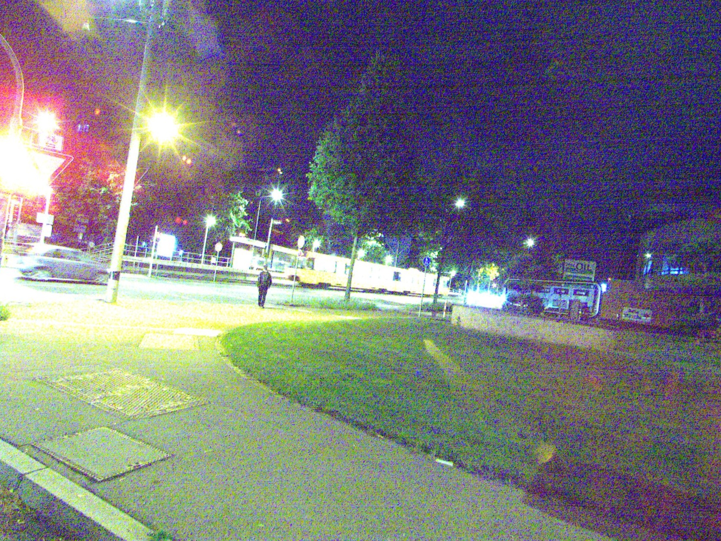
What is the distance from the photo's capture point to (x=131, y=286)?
2100 centimetres

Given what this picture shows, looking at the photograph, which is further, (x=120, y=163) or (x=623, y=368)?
(x=120, y=163)

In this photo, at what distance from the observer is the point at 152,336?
8081 mm

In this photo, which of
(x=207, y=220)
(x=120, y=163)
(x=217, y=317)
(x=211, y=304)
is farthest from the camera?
(x=207, y=220)

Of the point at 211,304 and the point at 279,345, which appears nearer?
the point at 279,345

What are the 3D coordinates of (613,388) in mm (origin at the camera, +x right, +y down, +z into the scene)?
(3113, 1401, 5595)

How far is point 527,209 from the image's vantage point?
62.2 meters

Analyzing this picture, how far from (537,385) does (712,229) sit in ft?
166

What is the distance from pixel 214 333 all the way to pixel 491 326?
554 cm

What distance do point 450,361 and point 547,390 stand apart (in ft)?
4.29

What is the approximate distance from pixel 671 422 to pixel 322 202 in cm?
2230

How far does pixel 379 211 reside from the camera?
25.0 m

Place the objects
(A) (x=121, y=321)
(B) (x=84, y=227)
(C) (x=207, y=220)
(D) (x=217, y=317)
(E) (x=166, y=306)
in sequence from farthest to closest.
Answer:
(B) (x=84, y=227) > (C) (x=207, y=220) > (E) (x=166, y=306) > (D) (x=217, y=317) > (A) (x=121, y=321)

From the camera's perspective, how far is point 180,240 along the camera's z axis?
64413mm

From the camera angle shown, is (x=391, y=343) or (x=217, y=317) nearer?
(x=391, y=343)

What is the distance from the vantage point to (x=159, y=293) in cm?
1976

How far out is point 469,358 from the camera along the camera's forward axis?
639cm

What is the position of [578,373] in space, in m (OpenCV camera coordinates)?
(2.87, 1.31, 5.99)

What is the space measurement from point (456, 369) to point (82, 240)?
66695 millimetres

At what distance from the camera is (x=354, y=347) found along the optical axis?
708 centimetres

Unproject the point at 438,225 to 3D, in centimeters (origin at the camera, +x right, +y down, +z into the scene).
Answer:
(619, -346, 3589)

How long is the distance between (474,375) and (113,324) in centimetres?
739

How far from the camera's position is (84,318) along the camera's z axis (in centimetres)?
927
